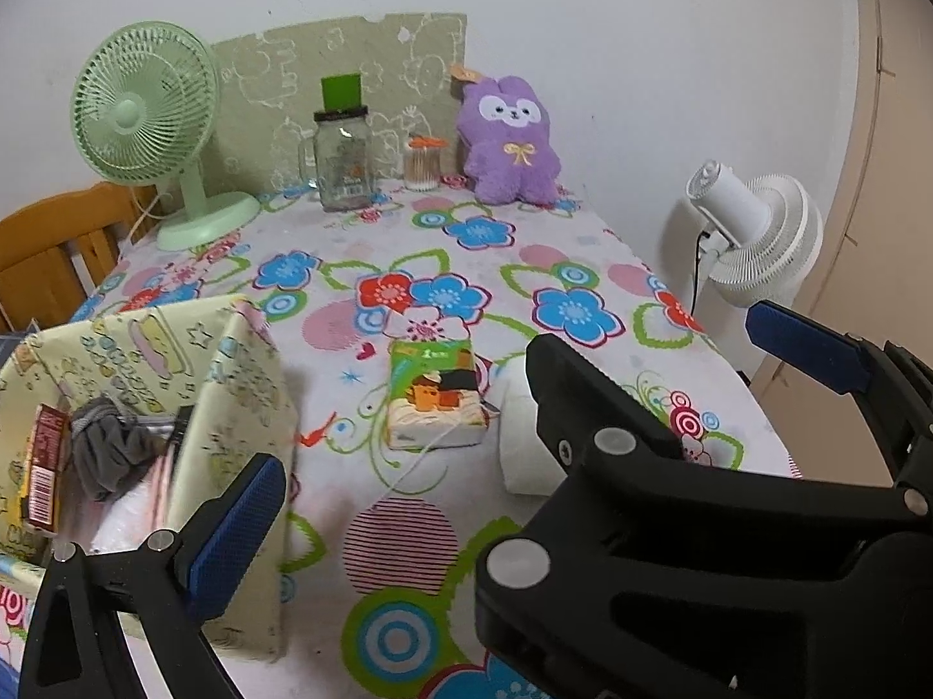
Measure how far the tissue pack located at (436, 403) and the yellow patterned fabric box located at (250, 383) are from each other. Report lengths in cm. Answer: roughly 10.2 centimetres
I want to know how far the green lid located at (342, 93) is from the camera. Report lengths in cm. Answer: roughly 41.1 centimetres
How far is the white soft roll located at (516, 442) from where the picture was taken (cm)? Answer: roughly 20.2 centimetres
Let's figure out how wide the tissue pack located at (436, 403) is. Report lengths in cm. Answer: roughly 5.2 centimetres
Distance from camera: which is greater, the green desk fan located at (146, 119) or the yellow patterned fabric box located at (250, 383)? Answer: the green desk fan
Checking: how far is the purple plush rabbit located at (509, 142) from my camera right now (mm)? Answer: roughly 482 millimetres
